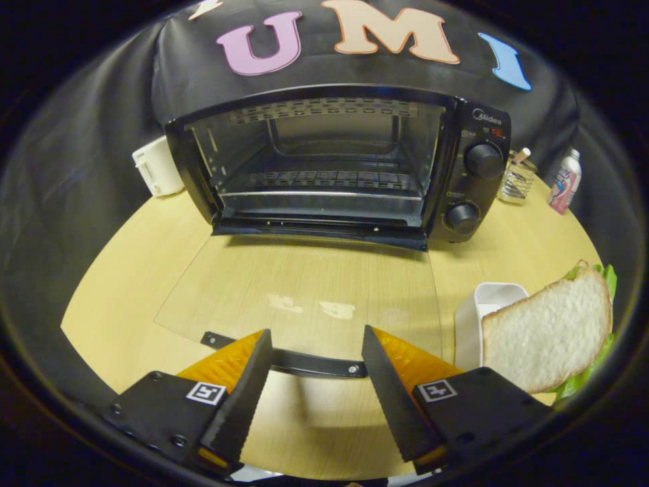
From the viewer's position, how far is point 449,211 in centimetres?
19.8

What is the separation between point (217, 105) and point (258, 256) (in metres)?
0.21

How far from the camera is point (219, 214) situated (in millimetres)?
261

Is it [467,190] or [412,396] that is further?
[467,190]

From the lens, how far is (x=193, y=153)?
0.637 ft

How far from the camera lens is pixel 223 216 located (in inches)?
10.50

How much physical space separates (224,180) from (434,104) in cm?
25.6

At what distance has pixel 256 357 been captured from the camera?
0.10m

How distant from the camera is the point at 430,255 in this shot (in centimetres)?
25.1

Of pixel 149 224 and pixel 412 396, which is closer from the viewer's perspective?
pixel 412 396

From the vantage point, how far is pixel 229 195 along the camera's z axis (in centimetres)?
25.8

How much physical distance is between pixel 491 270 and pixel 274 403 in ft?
0.96

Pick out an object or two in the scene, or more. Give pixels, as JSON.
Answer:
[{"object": "lowered glass door", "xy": [305, 298]}, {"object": "white dish", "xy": [480, 310]}, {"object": "toaster oven", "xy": [338, 161]}, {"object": "sandwich", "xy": [551, 339]}]

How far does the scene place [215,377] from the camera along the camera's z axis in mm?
77

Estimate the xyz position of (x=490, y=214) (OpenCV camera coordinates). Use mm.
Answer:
(295, -64, 311)

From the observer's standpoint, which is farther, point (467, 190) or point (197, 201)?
point (197, 201)

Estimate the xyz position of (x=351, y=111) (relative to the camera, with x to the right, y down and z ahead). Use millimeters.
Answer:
(28, -156, 189)

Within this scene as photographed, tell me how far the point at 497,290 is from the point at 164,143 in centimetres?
63.8
